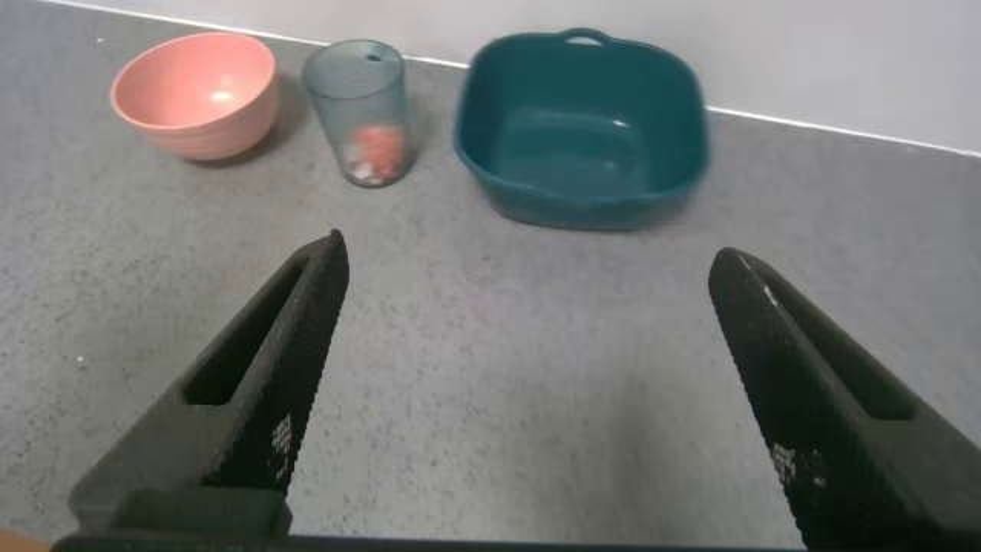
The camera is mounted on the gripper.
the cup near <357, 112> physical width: 3 inches
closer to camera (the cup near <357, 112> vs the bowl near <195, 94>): the cup
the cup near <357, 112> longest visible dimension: 5 inches
